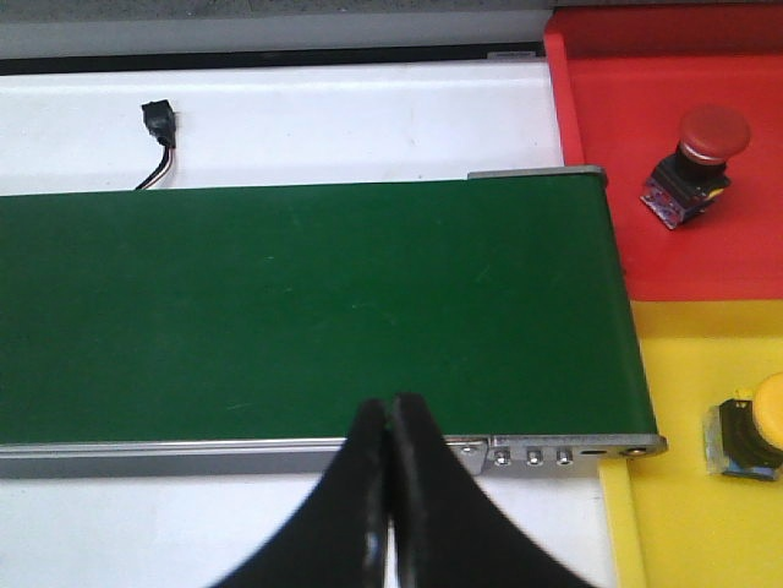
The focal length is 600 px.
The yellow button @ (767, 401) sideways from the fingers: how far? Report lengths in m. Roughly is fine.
right by 0.17
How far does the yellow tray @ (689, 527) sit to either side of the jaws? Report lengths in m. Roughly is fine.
right by 0.15
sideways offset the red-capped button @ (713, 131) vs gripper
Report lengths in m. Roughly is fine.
right by 0.18
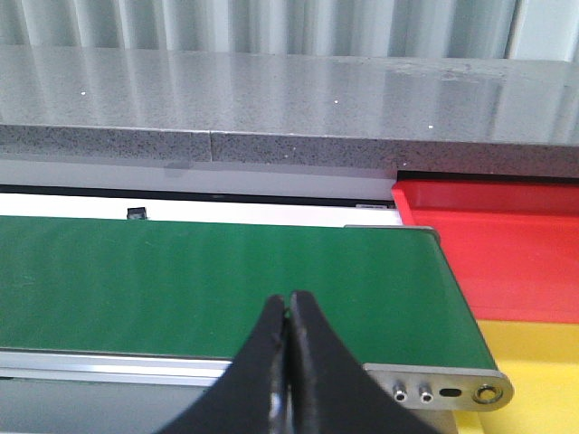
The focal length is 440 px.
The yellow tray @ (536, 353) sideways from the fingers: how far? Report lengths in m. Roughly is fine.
right by 0.18
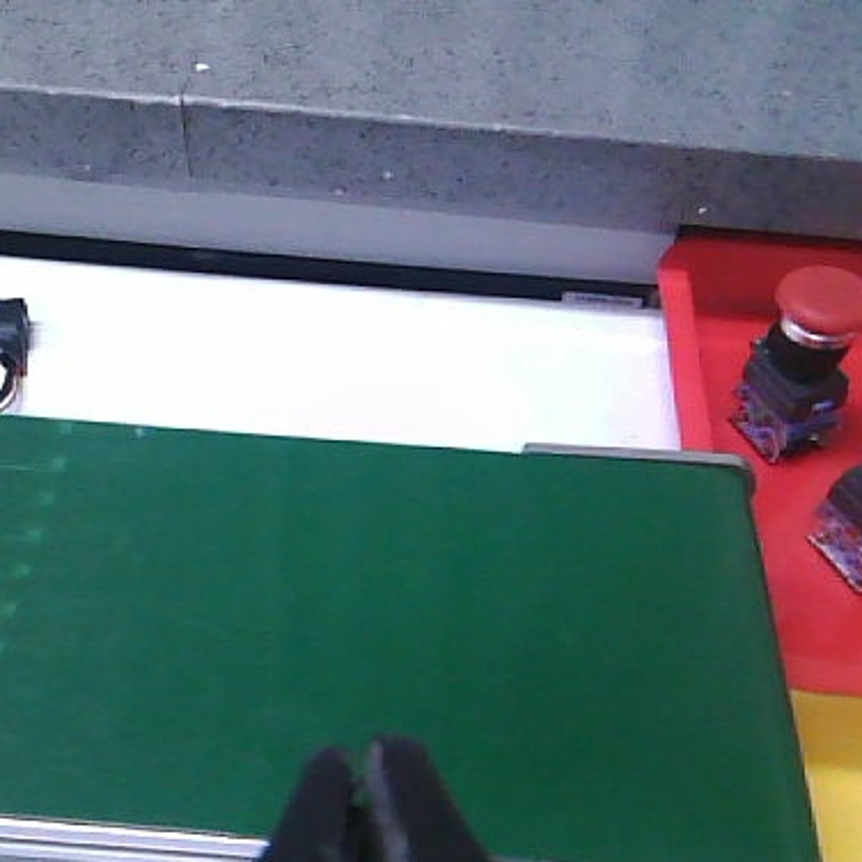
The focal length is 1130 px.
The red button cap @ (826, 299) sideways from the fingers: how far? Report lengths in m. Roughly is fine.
right by 0.17
